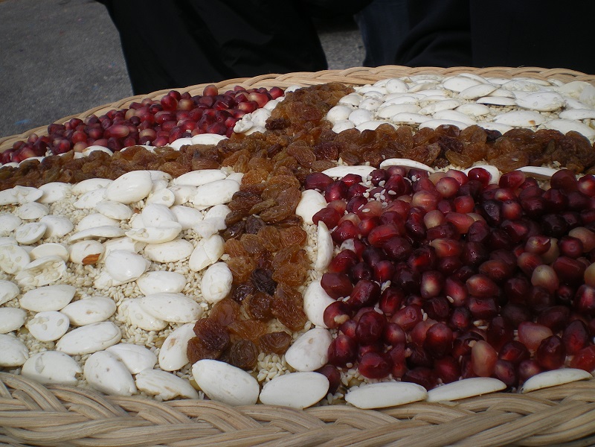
- Teleop here, how wide is the brown raisin at (289, 308) so I can set the jaws?
- 0.010 meters.
- What's the depth to the pomegranate seed at (532, 334)?
- 0.174 meters.
- length the white candy-coated almond at (385, 395) please
- 0.022 meters.
- Where along the depth axis is the white candy-coated almond at (385, 395), counting from the camera?
- 0.167 meters.
- Estimate how far from the lens the brown raisin at (289, 308) is.
- 0.198 meters.
